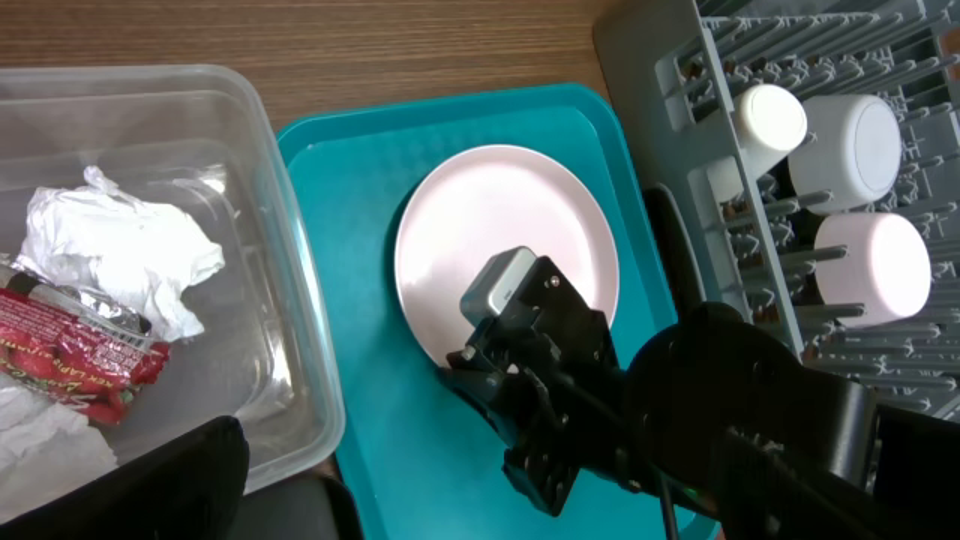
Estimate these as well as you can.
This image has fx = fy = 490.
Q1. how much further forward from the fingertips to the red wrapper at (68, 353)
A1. 11.6 cm

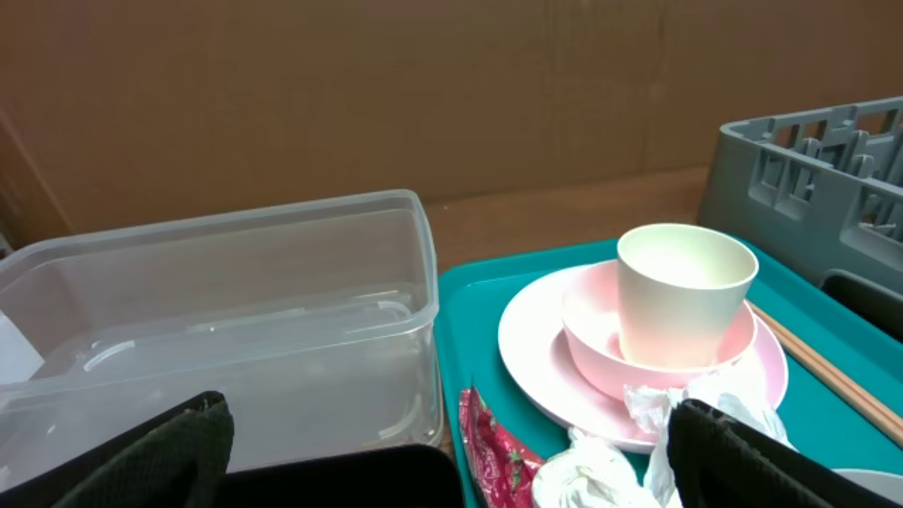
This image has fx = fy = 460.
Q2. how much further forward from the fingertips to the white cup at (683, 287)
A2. 14.5 cm

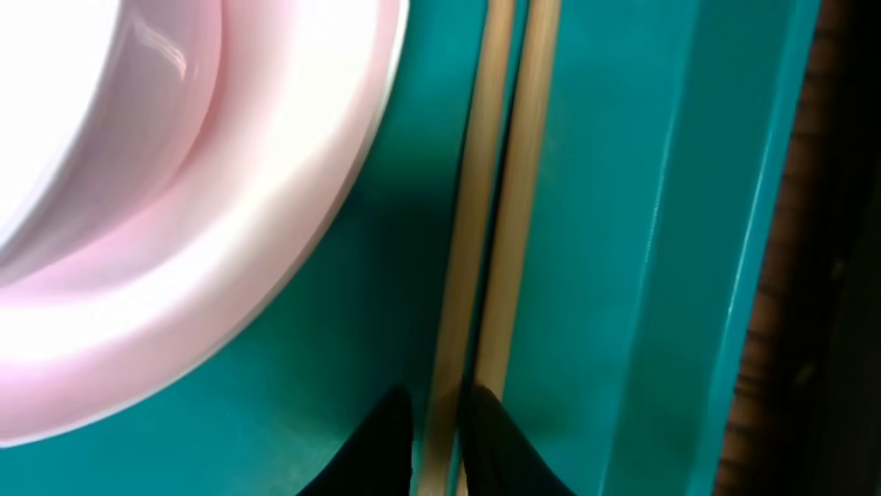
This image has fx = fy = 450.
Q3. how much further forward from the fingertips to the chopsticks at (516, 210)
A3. 1.9 cm

